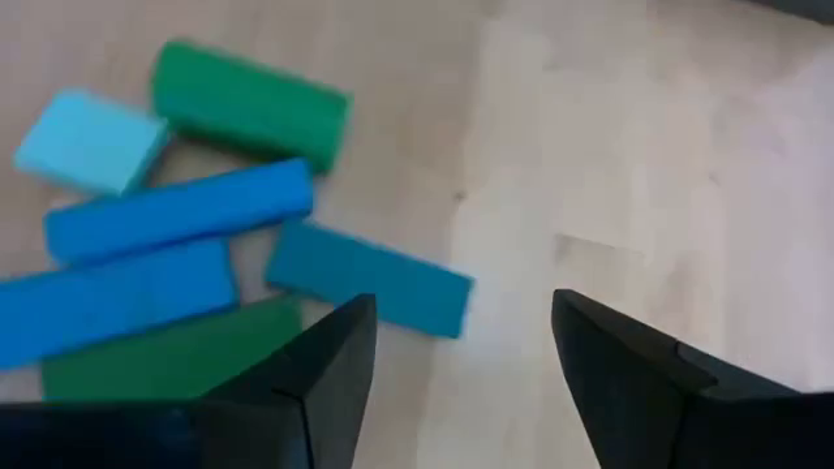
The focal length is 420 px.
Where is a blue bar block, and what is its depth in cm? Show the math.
Pixel: (331, 266)
Edges: (276, 249), (465, 309)
Span in pixels = sqrt((465 - 276)^2 + (309 - 249)^2) = 198 px
True span: about 7.0 cm
Distance = focal length * true span / span in pixels = 420 * 7.0 / 198 = 14.8 cm
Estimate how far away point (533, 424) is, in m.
0.165
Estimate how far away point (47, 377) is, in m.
0.121
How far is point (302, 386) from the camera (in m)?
0.061
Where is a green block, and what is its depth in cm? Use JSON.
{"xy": [166, 364], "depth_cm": 12.8}
